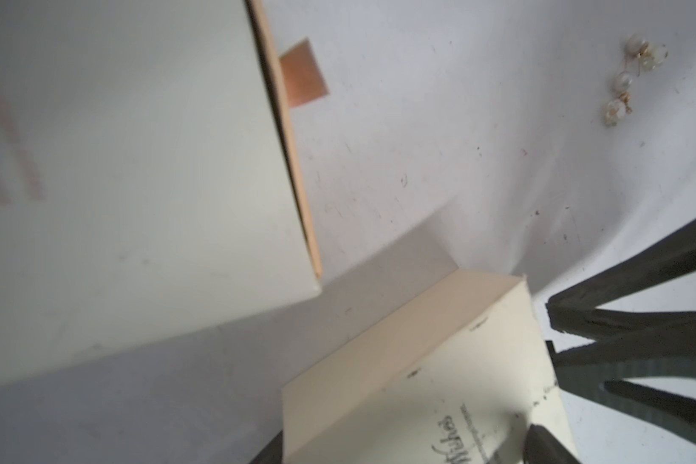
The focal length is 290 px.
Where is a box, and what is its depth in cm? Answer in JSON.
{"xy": [408, 417], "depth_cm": 8.2}
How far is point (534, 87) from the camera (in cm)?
12.6
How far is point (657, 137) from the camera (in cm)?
16.8
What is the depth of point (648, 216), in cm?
17.3
